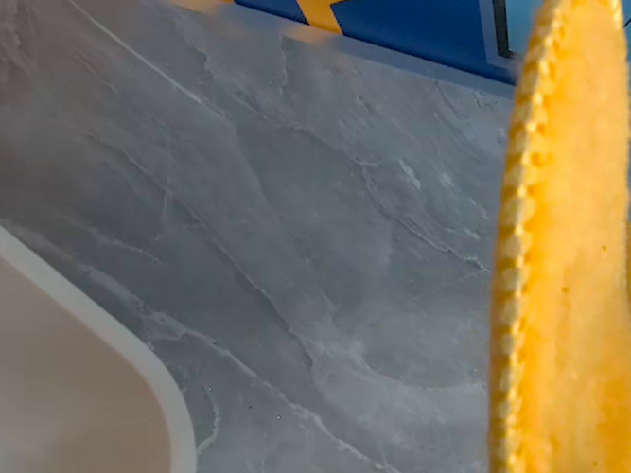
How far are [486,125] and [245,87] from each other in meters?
0.20

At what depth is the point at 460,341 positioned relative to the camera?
0.39 meters

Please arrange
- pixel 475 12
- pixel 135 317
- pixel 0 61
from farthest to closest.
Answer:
pixel 475 12 → pixel 0 61 → pixel 135 317

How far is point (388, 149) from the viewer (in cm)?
45.1

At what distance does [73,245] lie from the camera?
32.8 cm

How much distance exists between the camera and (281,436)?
313 mm

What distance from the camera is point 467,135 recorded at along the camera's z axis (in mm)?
500

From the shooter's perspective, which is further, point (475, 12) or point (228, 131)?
point (475, 12)

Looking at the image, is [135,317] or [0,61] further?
[0,61]

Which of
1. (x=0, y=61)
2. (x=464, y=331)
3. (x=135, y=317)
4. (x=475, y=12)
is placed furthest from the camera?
(x=475, y=12)

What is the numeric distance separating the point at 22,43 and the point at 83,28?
0.107 feet

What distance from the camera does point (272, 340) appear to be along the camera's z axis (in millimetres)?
339

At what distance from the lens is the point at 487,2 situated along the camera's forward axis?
1.702ft

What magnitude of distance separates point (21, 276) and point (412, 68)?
0.36 m

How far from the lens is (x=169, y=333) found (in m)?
0.32

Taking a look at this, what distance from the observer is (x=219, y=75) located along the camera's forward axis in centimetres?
42.2

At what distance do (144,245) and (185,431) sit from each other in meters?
0.13

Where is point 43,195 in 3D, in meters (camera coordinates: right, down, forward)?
(-0.111, -0.016, 0.336)

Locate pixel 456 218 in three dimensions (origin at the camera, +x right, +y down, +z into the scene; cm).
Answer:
(9.9, -1.1, 44.3)

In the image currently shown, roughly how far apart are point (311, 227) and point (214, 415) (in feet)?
0.39

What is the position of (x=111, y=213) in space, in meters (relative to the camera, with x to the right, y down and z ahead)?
(-0.087, -0.009, 0.344)

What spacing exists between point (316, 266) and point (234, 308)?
5.4 cm
